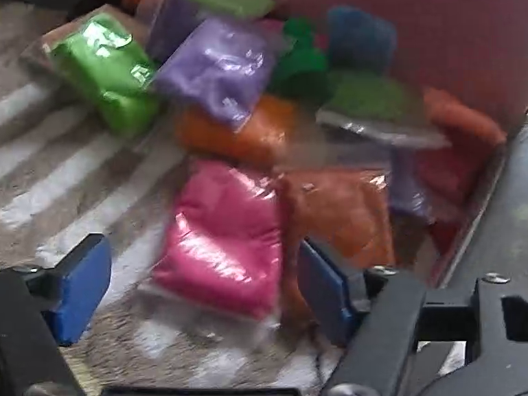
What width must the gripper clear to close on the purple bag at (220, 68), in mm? 40
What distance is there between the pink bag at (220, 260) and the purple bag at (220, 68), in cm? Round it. 8
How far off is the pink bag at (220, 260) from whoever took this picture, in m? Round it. 0.17
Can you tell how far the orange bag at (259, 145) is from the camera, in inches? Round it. 8
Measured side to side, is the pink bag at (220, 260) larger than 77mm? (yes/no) No.
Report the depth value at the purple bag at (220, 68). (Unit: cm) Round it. 21
